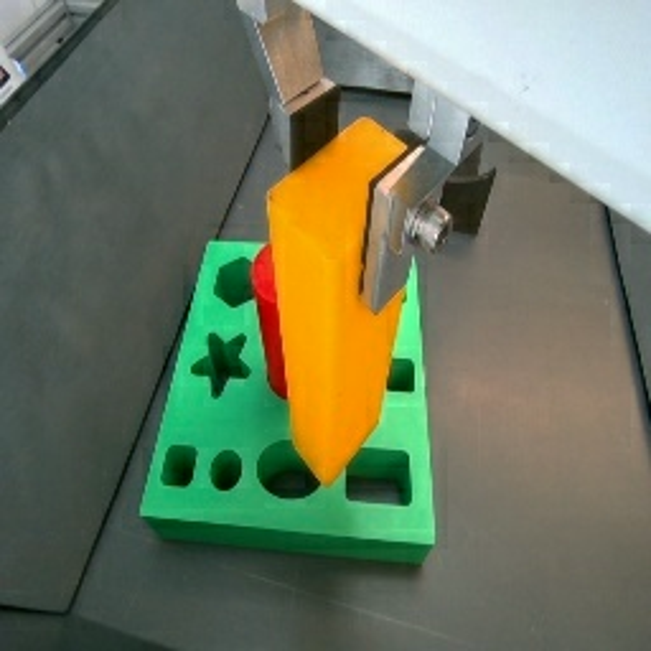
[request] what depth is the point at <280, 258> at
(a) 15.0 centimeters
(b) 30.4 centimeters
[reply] a
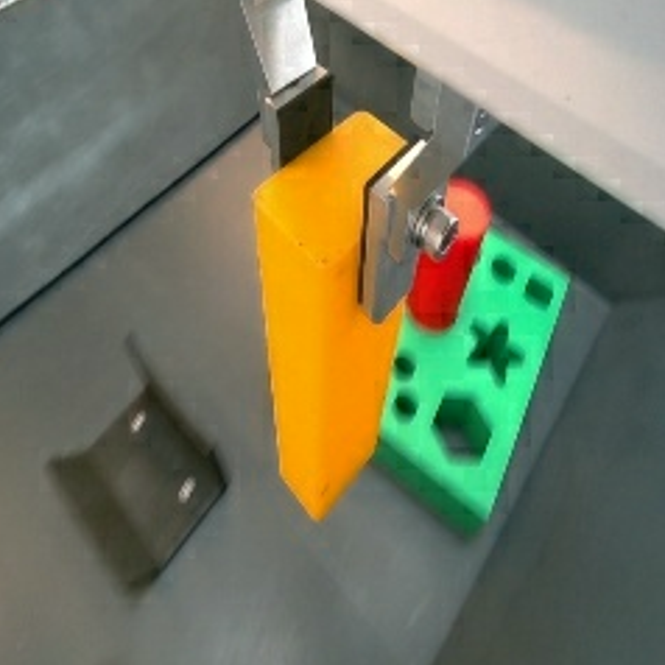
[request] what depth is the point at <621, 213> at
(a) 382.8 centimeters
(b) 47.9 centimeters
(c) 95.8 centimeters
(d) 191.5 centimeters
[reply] b
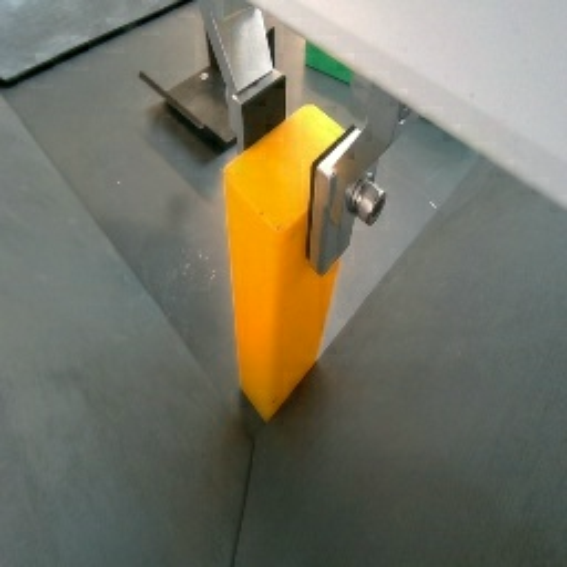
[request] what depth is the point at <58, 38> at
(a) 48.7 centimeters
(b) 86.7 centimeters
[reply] a
